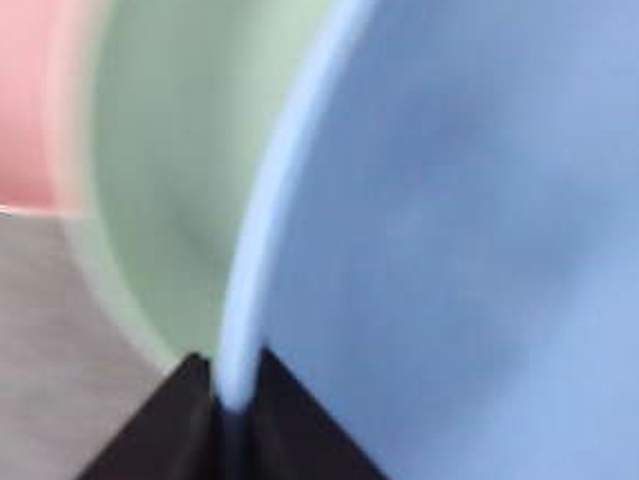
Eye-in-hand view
closest to cam between the spot at (x=177, y=132) and the spot at (x=633, y=476)?
Answer: That's the spot at (x=633, y=476).
Roughly how far is the spot at (x=535, y=356) from the spot at (x=63, y=12) in the actual scene?
Answer: Estimated: 25.3 centimetres.
Distance between the spot at (x=202, y=117) and the spot at (x=177, y=132) please
Answer: ~0.9 centimetres
How far off is the spot at (x=374, y=298) from whoever took this picture?
Answer: 16.5 centimetres from the camera.
Estimate the distance from the camera to the spot at (x=568, y=130).
Answer: 18.2 centimetres.
Along the camera's viewing axis, how much farther is the spot at (x=202, y=117) than the spot at (x=535, y=356)?
Answer: Looks like 10.9 centimetres.
